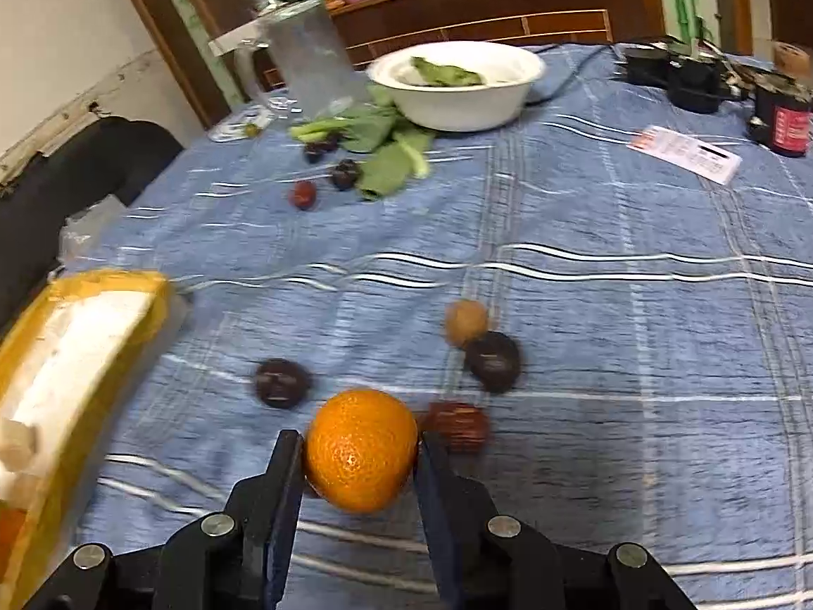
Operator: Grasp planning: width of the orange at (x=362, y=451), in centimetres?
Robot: 2.9 centimetres
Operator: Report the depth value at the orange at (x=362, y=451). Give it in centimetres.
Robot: 10.2 centimetres
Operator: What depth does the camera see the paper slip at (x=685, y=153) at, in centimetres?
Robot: 22.9 centimetres
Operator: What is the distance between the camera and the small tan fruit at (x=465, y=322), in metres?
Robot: 0.187 metres
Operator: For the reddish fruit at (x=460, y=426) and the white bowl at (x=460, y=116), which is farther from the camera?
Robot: the white bowl
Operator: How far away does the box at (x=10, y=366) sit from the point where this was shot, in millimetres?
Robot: 305 millimetres
